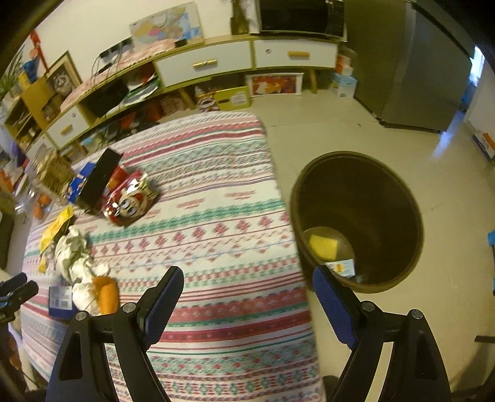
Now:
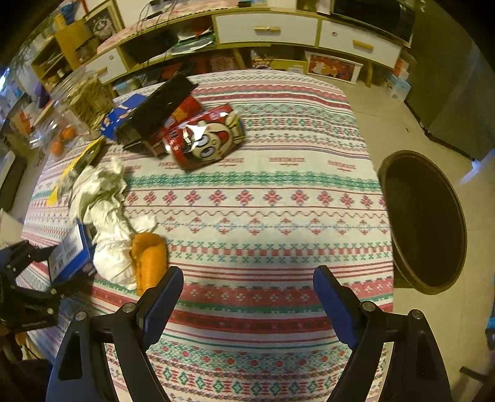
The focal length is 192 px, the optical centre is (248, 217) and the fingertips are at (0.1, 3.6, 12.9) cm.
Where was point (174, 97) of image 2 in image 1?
[107, 170]
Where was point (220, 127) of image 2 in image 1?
[135, 191]
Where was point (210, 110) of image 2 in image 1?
[129, 177]
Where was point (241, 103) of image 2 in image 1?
[162, 158]
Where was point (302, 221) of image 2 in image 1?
[201, 252]
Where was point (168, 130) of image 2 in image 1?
[106, 197]
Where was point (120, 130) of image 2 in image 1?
[78, 200]
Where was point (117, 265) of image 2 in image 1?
[85, 300]
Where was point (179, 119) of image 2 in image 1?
[113, 186]
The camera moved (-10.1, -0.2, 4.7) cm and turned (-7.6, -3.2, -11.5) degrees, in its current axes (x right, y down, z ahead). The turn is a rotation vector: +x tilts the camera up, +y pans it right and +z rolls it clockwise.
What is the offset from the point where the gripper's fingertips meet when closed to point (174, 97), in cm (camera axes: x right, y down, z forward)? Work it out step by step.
Match in image 1: (107, 170)
Lens distortion: too large to triangulate
Depth by eye ≈ 18.6 cm
Right of the camera ≈ -9.0 cm
Down from the camera ≈ -14.6 cm
From the fingertips = (right, down, depth) − fingertips = (-9.0, -14.6, 18.6) − (0.1, 3.6, 12.9) = (-9.1, -18.2, 5.7) cm
Between the fingers? no
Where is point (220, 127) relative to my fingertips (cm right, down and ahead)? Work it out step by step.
Match in image 1: (135, 191)
Lens distortion: too large to triangulate
Depth by eye ≈ 18.2 cm
Right of the camera ≈ -3.0 cm
Down from the camera ≈ -9.4 cm
From the fingertips = (right, down, depth) − fingertips = (-3.0, -9.4, 18.2) − (0.1, 3.6, 12.9) = (-3.1, -13.0, 5.3) cm
Between the fingers? no
